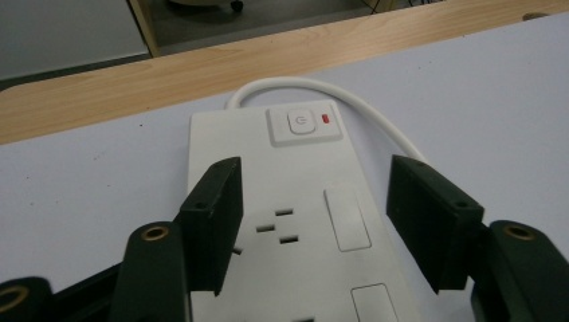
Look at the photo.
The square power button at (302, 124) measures 3.8 centimeters across.
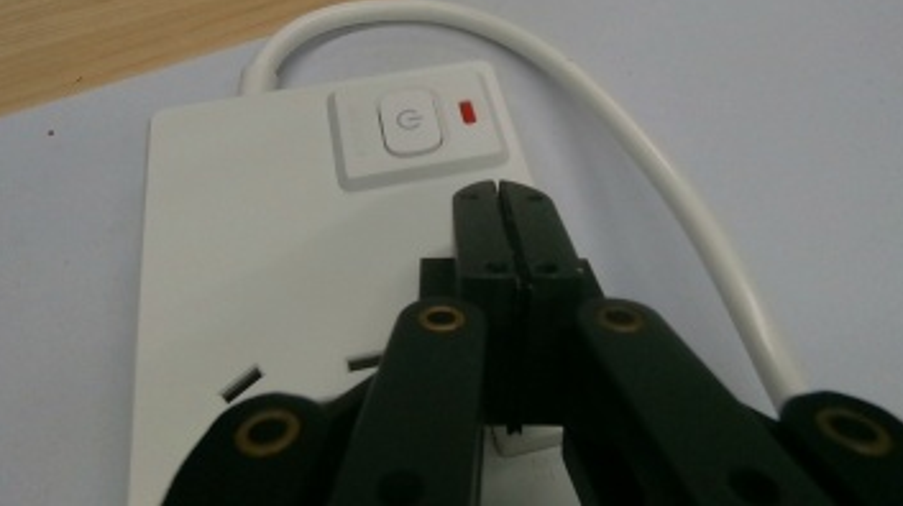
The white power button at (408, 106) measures 1.3 centimeters across.
